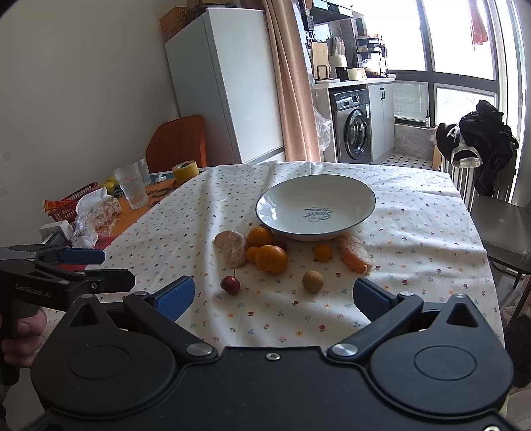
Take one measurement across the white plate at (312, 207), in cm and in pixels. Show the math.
Actual span ≈ 20.3 cm
Edges: (255, 211), (375, 204)
Apparent span = √((375 − 255)² + (211 − 204)²) = 120 px
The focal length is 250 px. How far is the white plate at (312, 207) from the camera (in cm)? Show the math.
Distance = focal length × actual span ÷ apparent span = 250 × 20.3 ÷ 120 = 42.3 cm
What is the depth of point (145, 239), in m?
0.48
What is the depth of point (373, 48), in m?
2.18
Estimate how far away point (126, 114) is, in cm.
121.4
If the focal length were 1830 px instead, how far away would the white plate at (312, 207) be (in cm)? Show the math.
Distance = focal length × actual span ÷ apparent span = 1830 × 20.3 ÷ 120 = 309.6 cm
